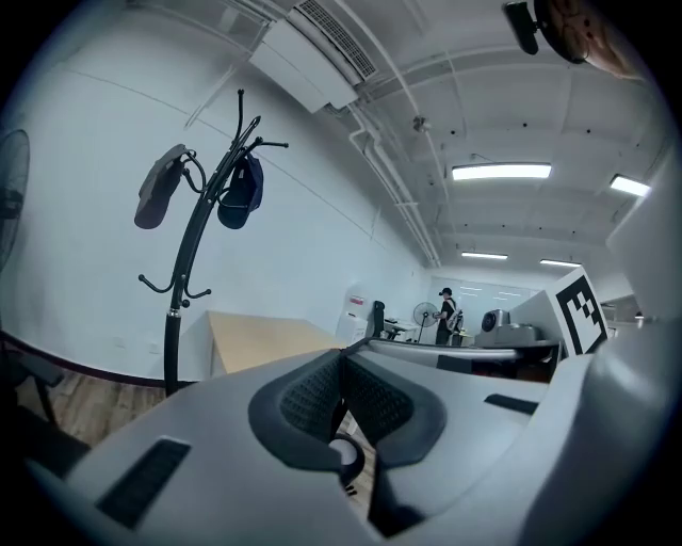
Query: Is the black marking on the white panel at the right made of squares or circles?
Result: Squares
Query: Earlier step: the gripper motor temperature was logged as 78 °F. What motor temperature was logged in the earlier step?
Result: The logged motor temperature was 78 °F.
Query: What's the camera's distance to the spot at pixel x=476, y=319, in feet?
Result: 11.7 feet
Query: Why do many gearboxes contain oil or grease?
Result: The lubricant reduces friction and wear between the gear teeth.
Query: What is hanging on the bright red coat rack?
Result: The rack is black; caps hang on it.
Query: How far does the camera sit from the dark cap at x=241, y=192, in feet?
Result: 1.7 feet
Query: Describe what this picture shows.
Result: A wide-angle view from a gripper shows a white-walled room with a stand holding headwear, a tan table-like surface, ceiling lights and a person standing in the background.
